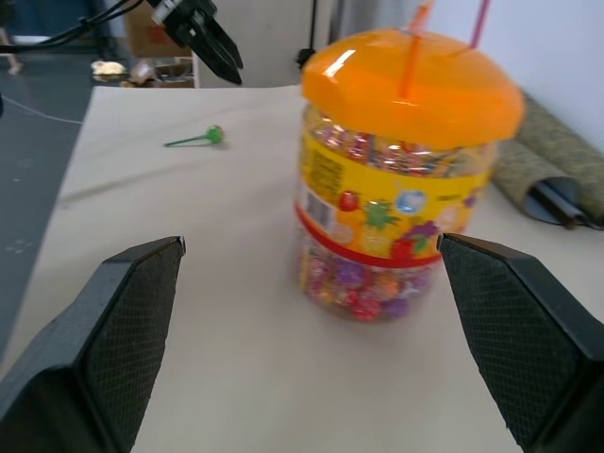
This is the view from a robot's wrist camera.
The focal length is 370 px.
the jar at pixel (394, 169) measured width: 4.6 inches.
